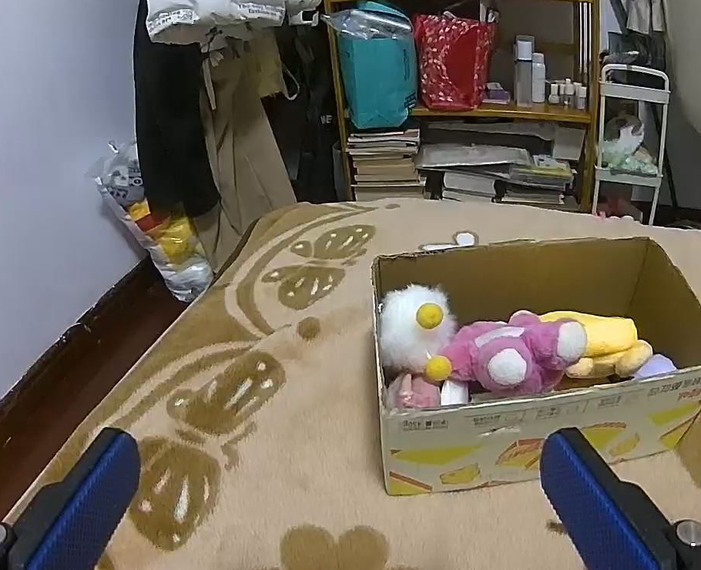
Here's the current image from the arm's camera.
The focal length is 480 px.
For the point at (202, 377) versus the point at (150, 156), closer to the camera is the point at (202, 377).
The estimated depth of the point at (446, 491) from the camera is twelve inches.
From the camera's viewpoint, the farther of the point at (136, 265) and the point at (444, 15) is the point at (136, 265).
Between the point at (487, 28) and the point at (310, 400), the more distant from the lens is the point at (487, 28).
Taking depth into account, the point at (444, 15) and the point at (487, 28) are four inches apart.
